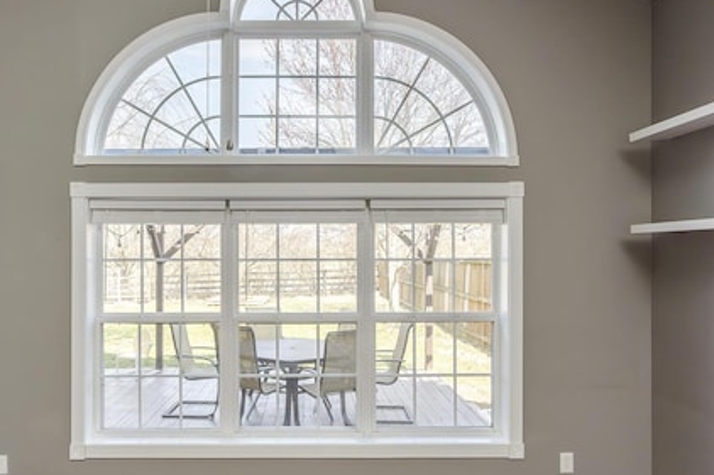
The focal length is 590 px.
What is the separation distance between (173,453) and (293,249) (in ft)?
4.57

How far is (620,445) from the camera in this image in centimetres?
365

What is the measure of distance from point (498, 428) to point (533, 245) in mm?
1126

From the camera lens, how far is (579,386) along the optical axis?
3624 mm

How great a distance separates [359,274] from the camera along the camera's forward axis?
3.57 metres

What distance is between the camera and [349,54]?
3.62m

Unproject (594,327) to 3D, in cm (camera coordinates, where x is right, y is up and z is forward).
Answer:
(139, -53, 363)

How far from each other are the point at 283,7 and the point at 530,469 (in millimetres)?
3136

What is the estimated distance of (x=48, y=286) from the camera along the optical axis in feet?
10.8

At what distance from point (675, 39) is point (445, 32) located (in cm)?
125

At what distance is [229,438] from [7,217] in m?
1.85

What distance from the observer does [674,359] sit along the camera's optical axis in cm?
348

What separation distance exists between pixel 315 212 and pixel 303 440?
53.9 inches

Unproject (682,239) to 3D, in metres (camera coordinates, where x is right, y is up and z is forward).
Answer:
(1.76, -0.01, 3.40)

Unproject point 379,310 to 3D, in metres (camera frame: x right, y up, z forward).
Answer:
(0.13, -0.44, 3.61)

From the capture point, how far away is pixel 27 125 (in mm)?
3271

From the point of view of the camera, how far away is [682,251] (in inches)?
134

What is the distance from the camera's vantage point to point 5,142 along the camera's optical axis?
3.26m
